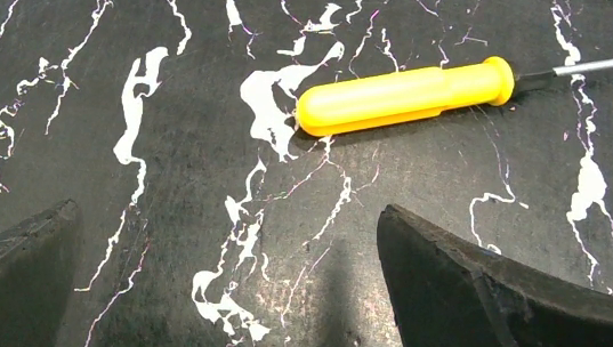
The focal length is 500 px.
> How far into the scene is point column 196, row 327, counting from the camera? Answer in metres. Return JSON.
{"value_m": 0.164}
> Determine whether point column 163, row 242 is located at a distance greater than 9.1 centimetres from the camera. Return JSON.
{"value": true}
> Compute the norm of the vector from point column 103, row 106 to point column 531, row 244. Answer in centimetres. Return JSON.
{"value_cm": 16.9}
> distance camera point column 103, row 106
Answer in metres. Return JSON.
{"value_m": 0.183}
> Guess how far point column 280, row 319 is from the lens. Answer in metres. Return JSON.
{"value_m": 0.170}
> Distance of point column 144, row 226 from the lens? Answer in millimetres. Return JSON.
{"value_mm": 172}
